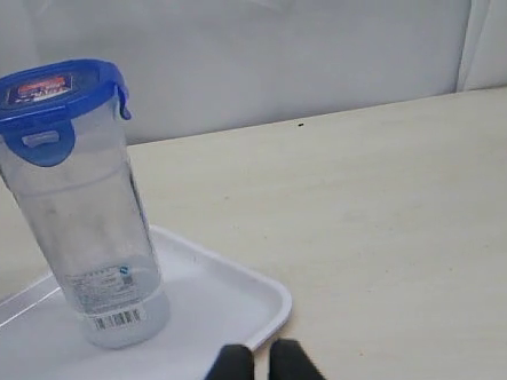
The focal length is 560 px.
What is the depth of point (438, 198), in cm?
49.0
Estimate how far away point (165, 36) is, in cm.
62.7
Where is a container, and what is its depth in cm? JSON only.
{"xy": [97, 239], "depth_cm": 31.7}
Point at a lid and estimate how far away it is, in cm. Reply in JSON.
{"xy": [39, 93], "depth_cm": 27.9}
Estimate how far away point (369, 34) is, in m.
0.638
